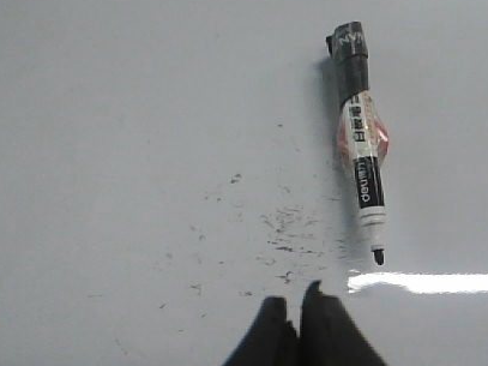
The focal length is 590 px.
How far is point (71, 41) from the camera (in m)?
0.36
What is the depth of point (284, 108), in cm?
35.2
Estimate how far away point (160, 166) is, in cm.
34.5
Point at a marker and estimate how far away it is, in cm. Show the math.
Position in the image: (362, 142)
Endpoints: (350, 22), (375, 262)
Apparent size = √((375 − 350)² + (262 − 22)²) = 241 px
Real size ≈ 13.5 cm
Depth = focal length × real size ÷ apparent size = 590 × 13.5 ÷ 241 = 33.0 cm
